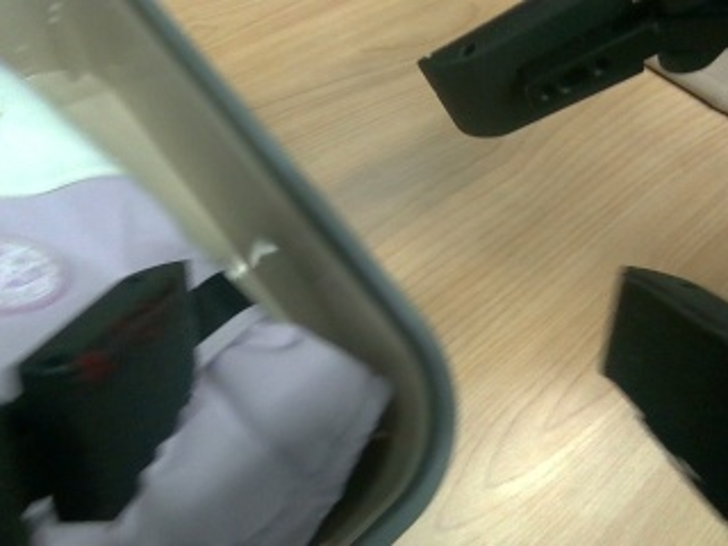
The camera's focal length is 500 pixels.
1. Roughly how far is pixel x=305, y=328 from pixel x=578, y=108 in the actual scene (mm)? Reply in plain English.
Between pixel x=305, y=328 and pixel x=578, y=108, the distance is 233 mm.
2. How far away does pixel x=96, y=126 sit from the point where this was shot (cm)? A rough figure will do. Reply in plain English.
From the viewpoint of this photo, pixel x=96, y=126 is 24 cm away.
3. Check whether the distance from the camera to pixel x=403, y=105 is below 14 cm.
no
